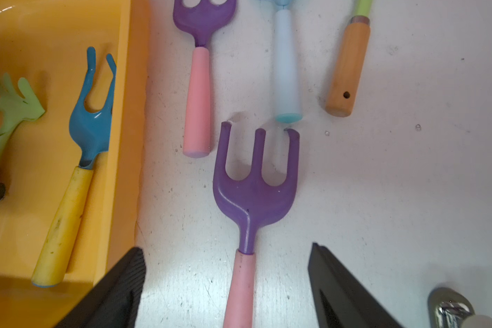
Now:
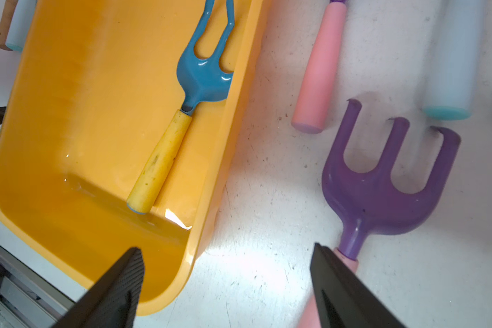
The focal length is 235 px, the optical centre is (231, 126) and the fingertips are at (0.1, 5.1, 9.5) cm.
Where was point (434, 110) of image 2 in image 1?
[281, 117]
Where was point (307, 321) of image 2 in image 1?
[226, 325]
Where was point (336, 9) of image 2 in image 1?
[200, 52]
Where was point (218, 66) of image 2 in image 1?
[110, 116]
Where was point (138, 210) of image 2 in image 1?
[47, 284]
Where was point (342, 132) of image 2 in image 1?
[220, 150]
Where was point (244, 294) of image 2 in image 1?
[174, 325]
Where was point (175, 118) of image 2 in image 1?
[74, 175]
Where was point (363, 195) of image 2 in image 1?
[245, 197]
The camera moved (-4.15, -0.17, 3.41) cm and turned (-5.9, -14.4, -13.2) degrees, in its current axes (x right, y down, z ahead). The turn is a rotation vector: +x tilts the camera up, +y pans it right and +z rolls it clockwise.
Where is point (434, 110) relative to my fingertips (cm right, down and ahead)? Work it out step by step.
Same point in image 1: (281, 117)
Lens distortion: small
Without the rotation = (281, 117) rotated by (5.9, 14.4, 13.2) degrees = (352, 111)
Shift in x = 352 − 434 = -82 px
Pixels from centre = 352 − 231 = 121 px
Depth = (focal length × move right − pixels from centre × move ahead) ÷ shift = (235 × (-4.15) − 121 × 3.41) ÷ (-82) = (-975.25 − 412.61) ÷ (-82) = -1387.86 ÷ (-82) = 16.9 cm
Right of the camera = (x − centre x) × depth ÷ focal length = (434 − 231) × 16.9 ÷ 235 = 14.6 cm
Down from the camera = (y − centre y) × depth ÷ focal length = (110 − 126) × 16.9 ÷ 235 = -1.2 cm
From the fingertips = (right, down, depth) − fingertips = (14.6, -1.2, 16.9) − (0.1, 5.1, 9.5) = (14.5, -6.3, 7.4) cm
Between the fingers? no
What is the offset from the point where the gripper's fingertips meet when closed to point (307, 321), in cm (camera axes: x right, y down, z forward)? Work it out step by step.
Same point in image 1: (226, 325)
Lens distortion: small
Without the rotation = (226, 325) rotated by (5.9, 14.4, 13.2) degrees = (244, 288)
Shift in x = 244 − 307 = -63 px
Pixels from centre = 244 − 231 = 13 px
Depth = (focal length × move right − pixels from centre × move ahead) ÷ shift = (235 × (-4.15) − 13 × 3.41) ÷ (-63) = (-975.25 − 44.33) ÷ (-63) = -1019.58 ÷ (-63) = 16.2 cm
Right of the camera ≈ 5.2 cm
Down from the camera ≈ 12.6 cm
From the fingertips = (right, down, depth) − fingertips = (5.2, 12.6, 16.2) − (0.1, 5.1, 9.5) = (5.1, 7.5, 6.7) cm
Between the fingers? no
